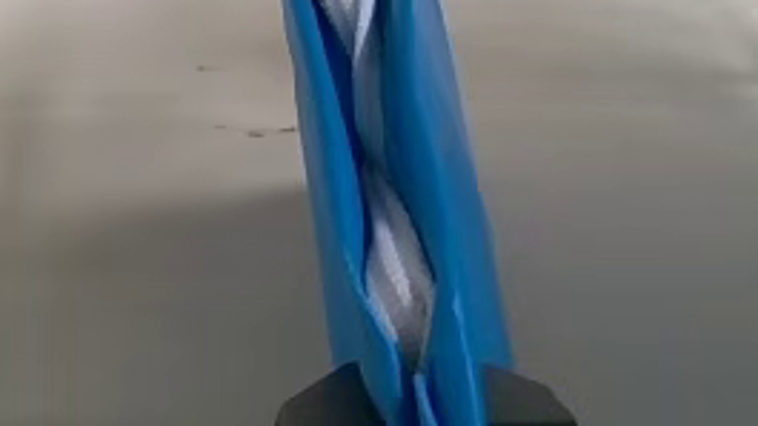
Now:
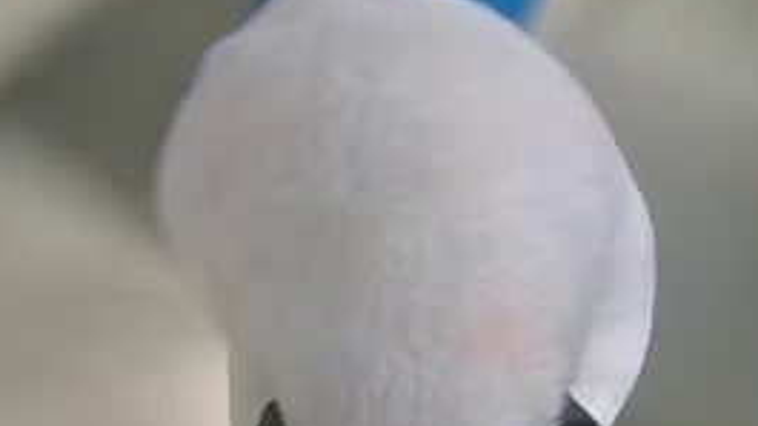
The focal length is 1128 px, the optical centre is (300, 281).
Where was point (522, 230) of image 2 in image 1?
moved
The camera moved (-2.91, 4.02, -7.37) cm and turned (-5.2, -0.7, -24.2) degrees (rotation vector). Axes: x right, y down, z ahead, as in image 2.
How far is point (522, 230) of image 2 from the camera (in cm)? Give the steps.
Same point in image 1: it moved, so can't triangulate
Depth ≈ 7.1 cm
